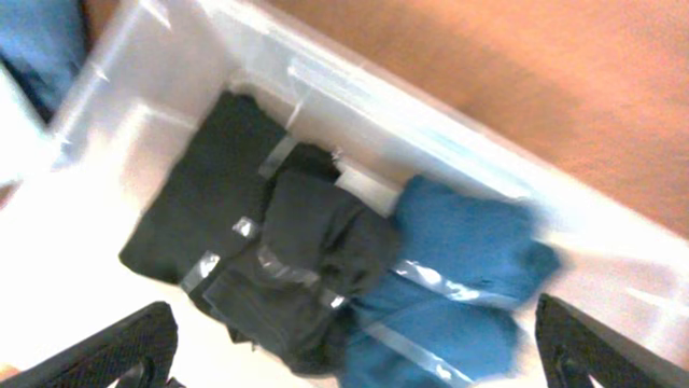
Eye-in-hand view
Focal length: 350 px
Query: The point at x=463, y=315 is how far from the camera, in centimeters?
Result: 25.7 cm
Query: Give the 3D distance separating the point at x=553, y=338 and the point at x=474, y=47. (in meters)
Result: 0.334 m
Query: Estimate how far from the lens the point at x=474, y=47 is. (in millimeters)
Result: 352 mm
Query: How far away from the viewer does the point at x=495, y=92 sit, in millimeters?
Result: 347 mm
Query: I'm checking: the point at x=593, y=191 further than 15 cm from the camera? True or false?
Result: true
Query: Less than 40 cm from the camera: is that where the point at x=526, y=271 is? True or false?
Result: true
